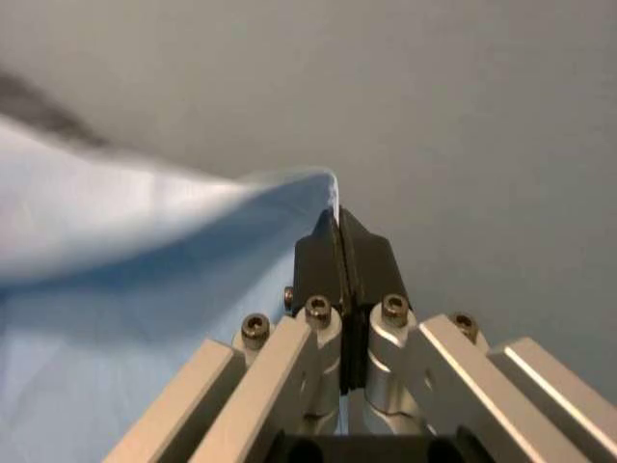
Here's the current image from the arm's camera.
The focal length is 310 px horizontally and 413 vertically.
Question: For this image, determine the depth of pixel (338, 241).
Answer: approximately 4.7 inches

